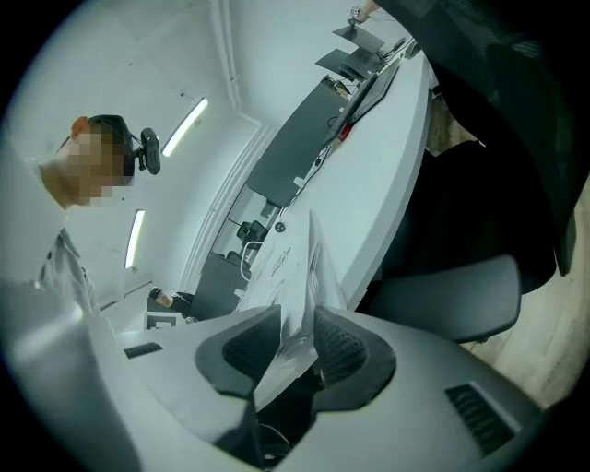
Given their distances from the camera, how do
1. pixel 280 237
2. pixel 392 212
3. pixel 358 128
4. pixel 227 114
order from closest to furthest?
pixel 392 212, pixel 358 128, pixel 280 237, pixel 227 114

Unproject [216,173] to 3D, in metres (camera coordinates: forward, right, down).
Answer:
(2.793, -1.864, -1.447)

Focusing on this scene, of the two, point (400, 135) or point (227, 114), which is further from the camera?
point (227, 114)

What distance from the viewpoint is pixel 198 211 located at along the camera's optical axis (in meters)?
2.811

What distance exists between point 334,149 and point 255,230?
7.084 feet

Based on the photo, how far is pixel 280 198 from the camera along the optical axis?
663 mm

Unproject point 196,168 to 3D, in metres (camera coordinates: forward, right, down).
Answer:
(2.624, -2.314, -1.578)

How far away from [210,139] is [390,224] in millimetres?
3966

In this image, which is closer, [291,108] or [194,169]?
[291,108]

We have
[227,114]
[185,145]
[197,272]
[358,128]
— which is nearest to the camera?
[358,128]

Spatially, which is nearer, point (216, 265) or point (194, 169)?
point (216, 265)

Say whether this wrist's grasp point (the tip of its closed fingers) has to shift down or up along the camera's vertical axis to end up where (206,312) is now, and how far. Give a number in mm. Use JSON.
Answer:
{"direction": "down", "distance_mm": 380}

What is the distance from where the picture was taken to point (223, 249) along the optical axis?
11.725 feet

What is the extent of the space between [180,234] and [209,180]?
1.472 metres

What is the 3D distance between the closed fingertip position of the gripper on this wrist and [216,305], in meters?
0.790

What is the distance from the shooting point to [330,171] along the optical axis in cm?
37.0

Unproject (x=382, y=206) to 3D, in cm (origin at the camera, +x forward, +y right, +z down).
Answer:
(12.3, 8.3, -2.9)

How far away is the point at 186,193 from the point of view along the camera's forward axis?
2.657 meters

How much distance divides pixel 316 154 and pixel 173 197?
3555 mm

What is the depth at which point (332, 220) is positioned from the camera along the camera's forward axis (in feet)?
0.682

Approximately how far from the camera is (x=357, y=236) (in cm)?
13.7

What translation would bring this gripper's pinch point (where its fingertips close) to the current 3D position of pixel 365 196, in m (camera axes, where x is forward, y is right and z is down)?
(0.049, 0.090, -0.101)

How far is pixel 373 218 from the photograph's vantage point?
12.6 centimetres

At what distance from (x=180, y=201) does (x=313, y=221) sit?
12.169 ft

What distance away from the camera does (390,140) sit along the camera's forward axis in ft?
0.503

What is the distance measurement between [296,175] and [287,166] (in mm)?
64

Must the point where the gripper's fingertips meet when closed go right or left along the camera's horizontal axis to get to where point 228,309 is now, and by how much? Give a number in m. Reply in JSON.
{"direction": "left", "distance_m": 0.381}
